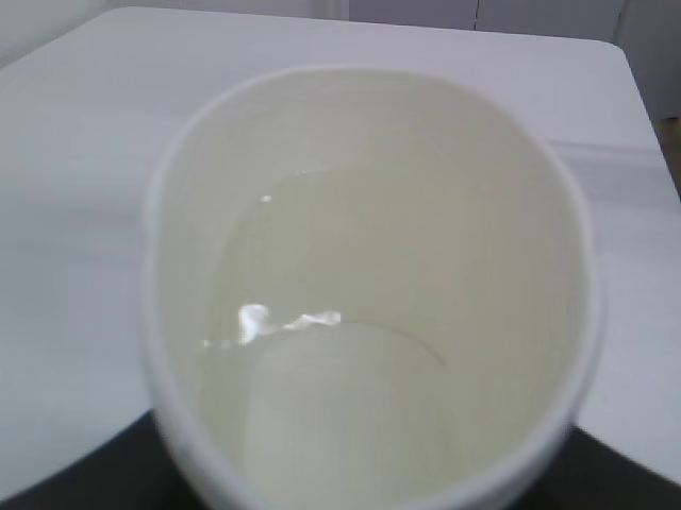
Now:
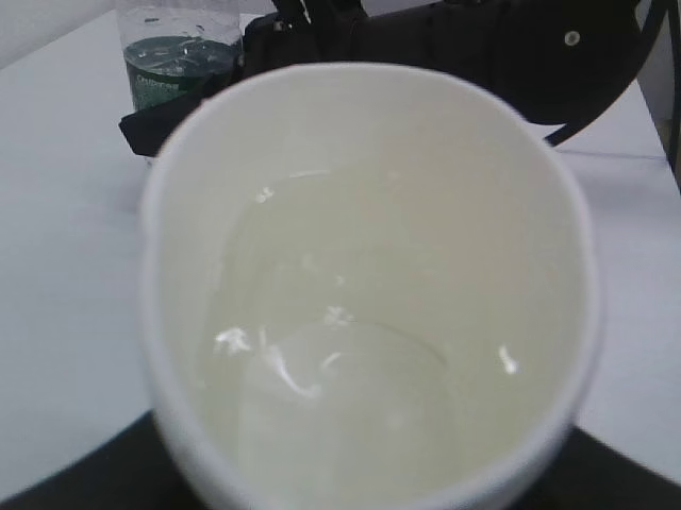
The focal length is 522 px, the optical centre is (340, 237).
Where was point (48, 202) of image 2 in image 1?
[48, 200]
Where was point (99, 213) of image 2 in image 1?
[99, 210]
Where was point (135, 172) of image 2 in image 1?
[136, 170]
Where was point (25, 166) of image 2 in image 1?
[25, 164]
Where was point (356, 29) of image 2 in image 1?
moved
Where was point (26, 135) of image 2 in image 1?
[26, 133]
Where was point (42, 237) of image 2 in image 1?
[42, 234]
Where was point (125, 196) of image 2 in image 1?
[124, 193]
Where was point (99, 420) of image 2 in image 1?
[99, 415]
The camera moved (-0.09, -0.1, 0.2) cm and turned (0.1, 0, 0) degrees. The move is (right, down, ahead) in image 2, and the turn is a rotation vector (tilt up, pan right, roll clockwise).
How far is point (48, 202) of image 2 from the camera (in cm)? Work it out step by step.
In image 1: (48, 200)
Lens distortion: small
Without the rotation = (48, 200) rotated by (-0.1, 0, 0) degrees = (48, 201)
Shift in y = 201 − 202 = -1 px, too small to triangulate
Depth ≈ 32.7 cm
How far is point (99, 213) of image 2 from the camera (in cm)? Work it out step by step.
In image 1: (99, 210)
Lens distortion: small
Without the rotation = (99, 210) rotated by (-0.1, 0, 0) degrees = (99, 211)
Shift in y = 211 − 213 = -2 px, too small to triangulate
Depth ≈ 31.8 cm
